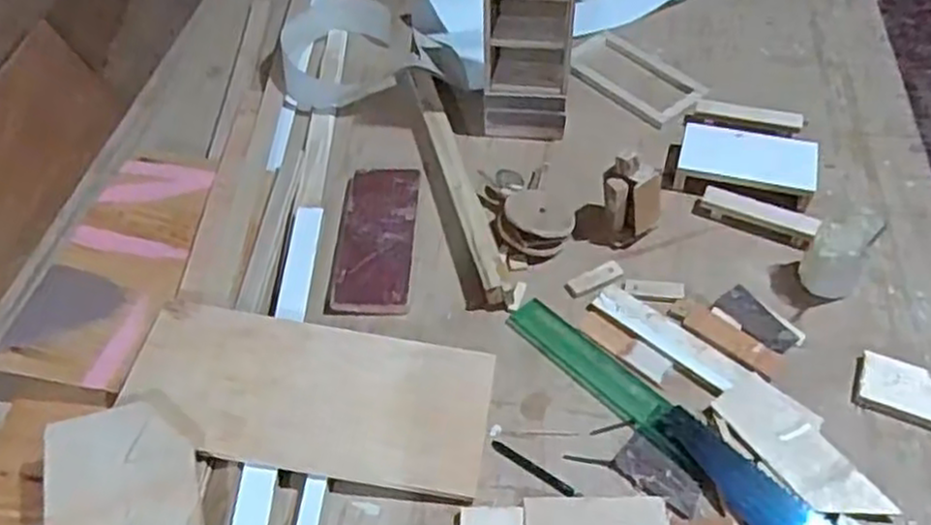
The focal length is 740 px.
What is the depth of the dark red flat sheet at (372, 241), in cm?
90.9
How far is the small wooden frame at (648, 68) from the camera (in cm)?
108.6
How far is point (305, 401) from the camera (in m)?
0.756
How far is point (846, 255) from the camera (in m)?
0.776
